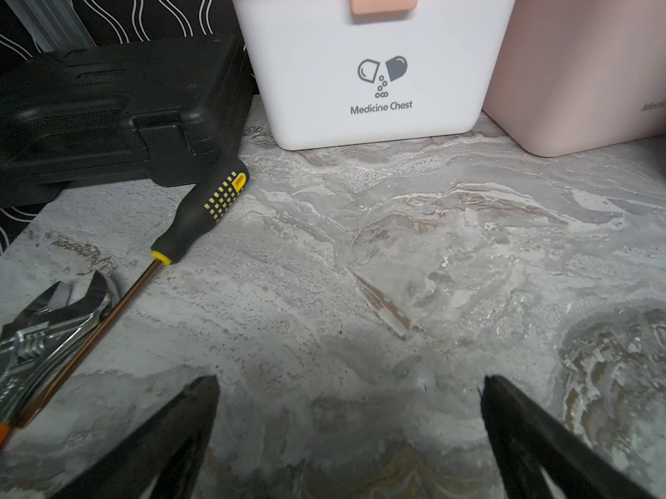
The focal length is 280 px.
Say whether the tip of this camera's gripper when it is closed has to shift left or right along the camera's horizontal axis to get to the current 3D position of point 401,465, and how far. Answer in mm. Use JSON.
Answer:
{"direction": "right", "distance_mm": 24}

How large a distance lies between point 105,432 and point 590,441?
9.03 inches

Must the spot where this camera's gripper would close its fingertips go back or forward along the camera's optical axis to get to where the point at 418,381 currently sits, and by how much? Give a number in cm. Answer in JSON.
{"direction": "forward", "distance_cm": 4.7}

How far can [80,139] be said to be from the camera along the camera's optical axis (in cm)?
24.5

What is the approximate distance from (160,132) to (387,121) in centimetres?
18.8

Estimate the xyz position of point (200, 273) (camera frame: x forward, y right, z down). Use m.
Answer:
(0.201, -0.091, 0.015)

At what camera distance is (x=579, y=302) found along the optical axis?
15.8 cm

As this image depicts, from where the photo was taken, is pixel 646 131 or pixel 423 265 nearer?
pixel 423 265

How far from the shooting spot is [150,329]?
180 millimetres

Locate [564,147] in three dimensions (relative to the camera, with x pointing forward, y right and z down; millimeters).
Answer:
(227, 202, -84)

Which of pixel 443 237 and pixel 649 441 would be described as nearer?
pixel 649 441

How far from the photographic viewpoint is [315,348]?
0.528 ft

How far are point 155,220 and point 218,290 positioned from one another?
0.10 m

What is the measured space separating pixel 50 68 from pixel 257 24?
0.811 ft

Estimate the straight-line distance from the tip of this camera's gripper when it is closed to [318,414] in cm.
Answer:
5.5

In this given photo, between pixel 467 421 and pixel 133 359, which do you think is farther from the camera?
pixel 133 359

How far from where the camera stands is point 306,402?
0.14 m

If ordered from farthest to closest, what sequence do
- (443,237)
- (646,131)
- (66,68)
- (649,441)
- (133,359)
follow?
(66,68), (646,131), (443,237), (133,359), (649,441)

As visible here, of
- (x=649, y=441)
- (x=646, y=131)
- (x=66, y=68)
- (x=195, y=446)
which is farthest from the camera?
(x=66, y=68)

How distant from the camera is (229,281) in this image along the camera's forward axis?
19.5cm

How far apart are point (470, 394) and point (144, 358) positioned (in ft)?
0.58

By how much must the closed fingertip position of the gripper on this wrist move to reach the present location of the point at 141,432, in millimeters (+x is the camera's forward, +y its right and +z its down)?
(-23, -54, -4)

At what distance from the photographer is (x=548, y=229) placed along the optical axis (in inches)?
7.54

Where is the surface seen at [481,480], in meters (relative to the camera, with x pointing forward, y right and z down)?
(0.120, 0.064, 0.092)

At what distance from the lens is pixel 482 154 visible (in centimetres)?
24.7

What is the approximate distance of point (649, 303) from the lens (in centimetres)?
15.3

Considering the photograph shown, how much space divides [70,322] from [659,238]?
0.38m
